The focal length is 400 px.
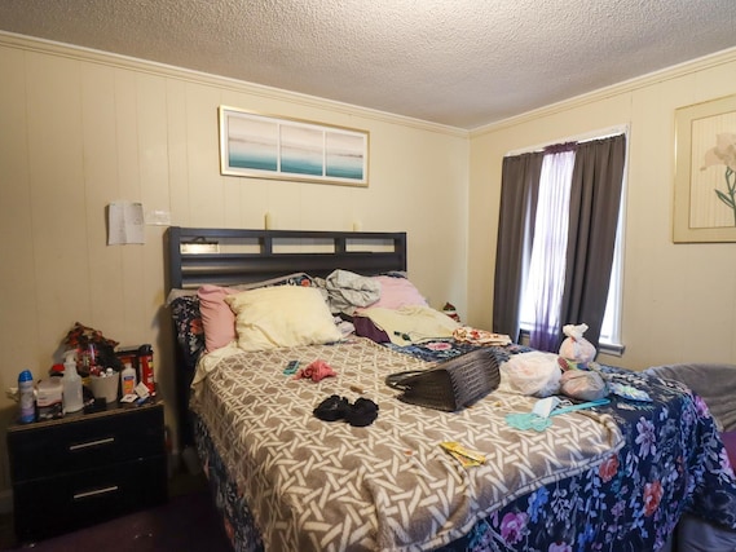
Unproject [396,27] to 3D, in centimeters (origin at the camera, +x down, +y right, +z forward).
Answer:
(-123, 14, 195)

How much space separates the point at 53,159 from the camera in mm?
2197

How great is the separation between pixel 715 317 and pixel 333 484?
241 centimetres

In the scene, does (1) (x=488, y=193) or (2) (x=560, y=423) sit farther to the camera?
(1) (x=488, y=193)

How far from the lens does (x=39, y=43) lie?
2120mm

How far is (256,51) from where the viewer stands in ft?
7.28

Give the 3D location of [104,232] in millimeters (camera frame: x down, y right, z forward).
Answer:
(-251, -1502, 2321)

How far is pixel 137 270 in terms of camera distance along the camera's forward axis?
7.90ft

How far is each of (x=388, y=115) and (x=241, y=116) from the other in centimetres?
118

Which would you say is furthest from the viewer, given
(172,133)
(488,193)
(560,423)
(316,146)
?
(488,193)

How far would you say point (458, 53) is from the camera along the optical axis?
7.18ft

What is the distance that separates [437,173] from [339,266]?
133cm

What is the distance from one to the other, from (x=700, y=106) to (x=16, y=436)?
381 cm

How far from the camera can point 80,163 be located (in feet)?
7.39

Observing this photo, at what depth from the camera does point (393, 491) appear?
89 centimetres

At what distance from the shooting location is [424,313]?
2.65 m

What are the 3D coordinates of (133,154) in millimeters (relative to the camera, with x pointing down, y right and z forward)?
(-711, -1365, 2370)

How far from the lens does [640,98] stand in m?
2.45

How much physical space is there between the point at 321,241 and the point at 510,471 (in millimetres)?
2266

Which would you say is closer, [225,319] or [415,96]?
[225,319]

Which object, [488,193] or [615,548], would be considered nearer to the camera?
[615,548]

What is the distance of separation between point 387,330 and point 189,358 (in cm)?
112

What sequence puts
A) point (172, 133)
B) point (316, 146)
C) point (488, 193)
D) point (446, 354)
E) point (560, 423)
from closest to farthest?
point (560, 423), point (446, 354), point (172, 133), point (316, 146), point (488, 193)
